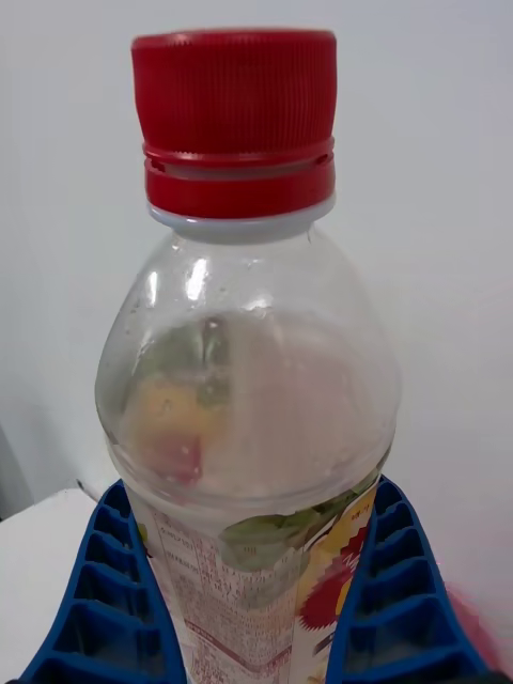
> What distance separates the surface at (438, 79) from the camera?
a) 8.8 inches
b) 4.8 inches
a
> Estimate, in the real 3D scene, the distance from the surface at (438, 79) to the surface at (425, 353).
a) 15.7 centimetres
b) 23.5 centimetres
a
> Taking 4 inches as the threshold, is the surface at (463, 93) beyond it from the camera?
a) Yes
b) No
a
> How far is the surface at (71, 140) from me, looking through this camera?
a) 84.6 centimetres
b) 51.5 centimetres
b
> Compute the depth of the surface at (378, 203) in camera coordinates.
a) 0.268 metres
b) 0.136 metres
a
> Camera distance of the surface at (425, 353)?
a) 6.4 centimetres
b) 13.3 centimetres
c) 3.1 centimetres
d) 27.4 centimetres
d
